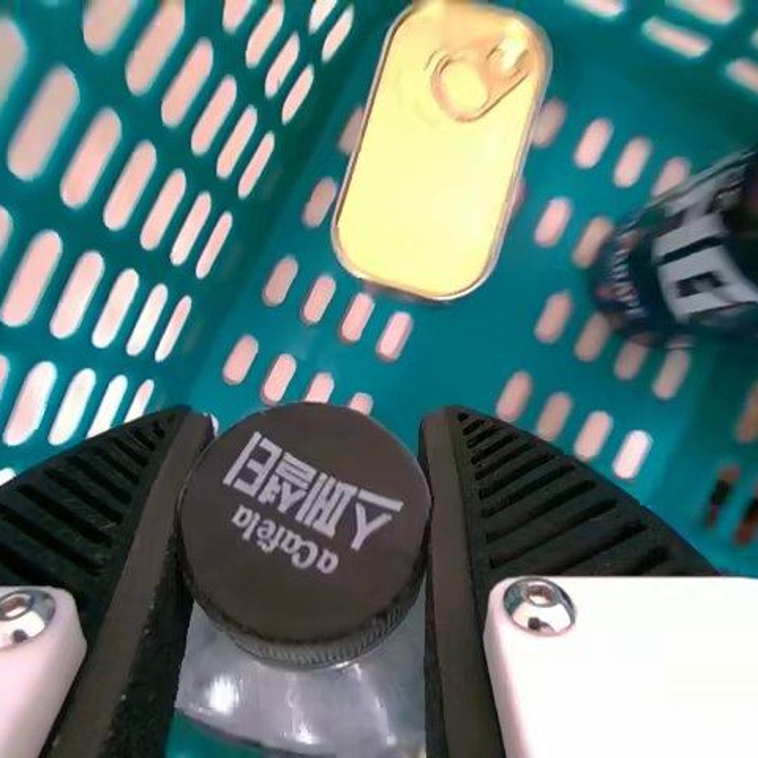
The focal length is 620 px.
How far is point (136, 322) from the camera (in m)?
0.200
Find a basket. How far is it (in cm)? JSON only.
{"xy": [100, 180], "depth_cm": 15.8}
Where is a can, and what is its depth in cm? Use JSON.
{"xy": [752, 248], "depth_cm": 14.4}
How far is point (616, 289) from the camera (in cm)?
22.3
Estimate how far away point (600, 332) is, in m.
0.253
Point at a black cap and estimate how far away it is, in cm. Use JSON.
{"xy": [307, 504], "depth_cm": 9.4}
